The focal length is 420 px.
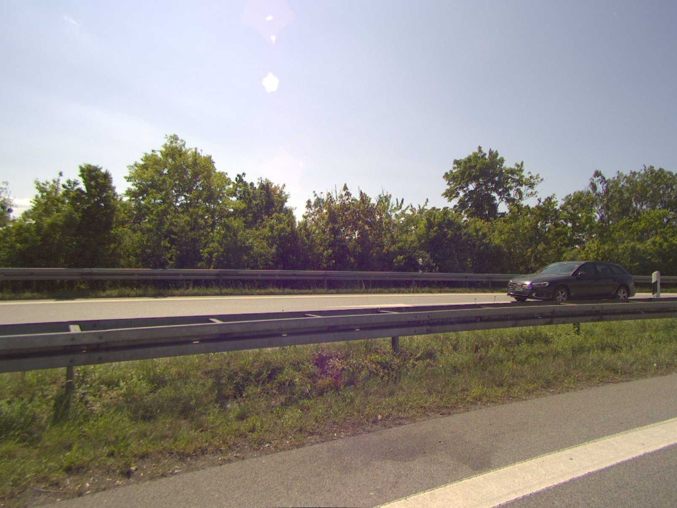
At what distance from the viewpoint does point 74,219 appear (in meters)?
14.0

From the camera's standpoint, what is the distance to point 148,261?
14.9 meters

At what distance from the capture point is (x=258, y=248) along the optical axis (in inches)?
669

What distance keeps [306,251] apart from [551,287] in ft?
29.4

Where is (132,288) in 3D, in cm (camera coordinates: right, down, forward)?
(-628, 100, 1243)

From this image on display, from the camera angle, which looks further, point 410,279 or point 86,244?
point 410,279

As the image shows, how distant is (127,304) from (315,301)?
16.2 feet

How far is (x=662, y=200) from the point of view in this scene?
35514mm

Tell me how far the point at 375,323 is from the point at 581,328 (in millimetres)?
4821

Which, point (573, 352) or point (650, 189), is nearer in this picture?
point (573, 352)

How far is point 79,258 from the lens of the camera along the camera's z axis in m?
13.7

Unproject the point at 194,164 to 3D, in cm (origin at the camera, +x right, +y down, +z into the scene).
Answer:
(-740, -438, 2104)

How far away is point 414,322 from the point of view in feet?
18.7

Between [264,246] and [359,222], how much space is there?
5083mm

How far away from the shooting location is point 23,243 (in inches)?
486

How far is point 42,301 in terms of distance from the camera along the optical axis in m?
9.96

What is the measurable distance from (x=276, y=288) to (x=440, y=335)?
338 inches

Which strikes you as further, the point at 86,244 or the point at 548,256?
the point at 548,256

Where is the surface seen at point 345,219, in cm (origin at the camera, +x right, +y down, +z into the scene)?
(35, -163, 2038)

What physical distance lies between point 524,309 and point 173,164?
58.5 feet

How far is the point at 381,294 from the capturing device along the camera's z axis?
1450 cm

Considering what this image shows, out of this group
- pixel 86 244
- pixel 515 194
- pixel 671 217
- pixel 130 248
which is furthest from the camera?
pixel 671 217

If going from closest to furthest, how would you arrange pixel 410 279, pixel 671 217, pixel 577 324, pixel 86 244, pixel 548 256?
1. pixel 577 324
2. pixel 86 244
3. pixel 410 279
4. pixel 548 256
5. pixel 671 217
